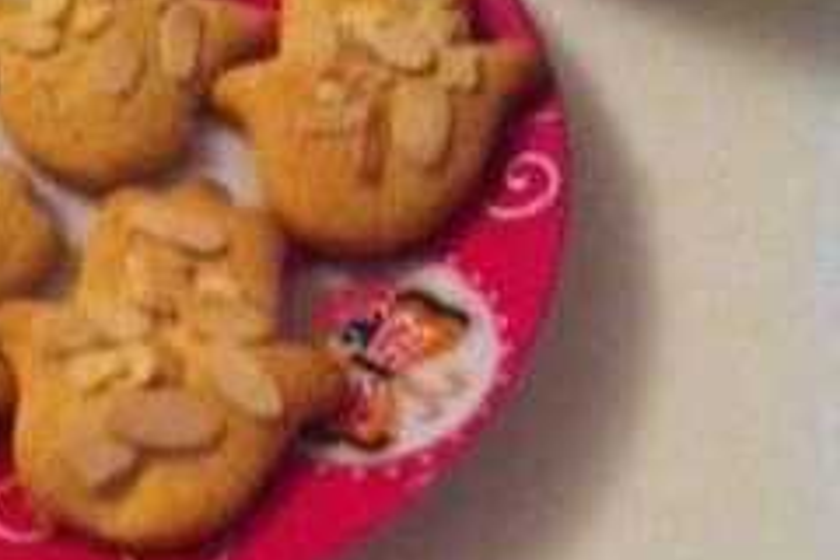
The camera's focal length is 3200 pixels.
**Judging by the image, how wide do you think the sliced almond topping @ <166, 421> is (inches)? Just the number.**
0.5

**Need to know how long the sliced almond topping @ <166, 421> is before moving on. Answer in inches. Just the number.**
0.8

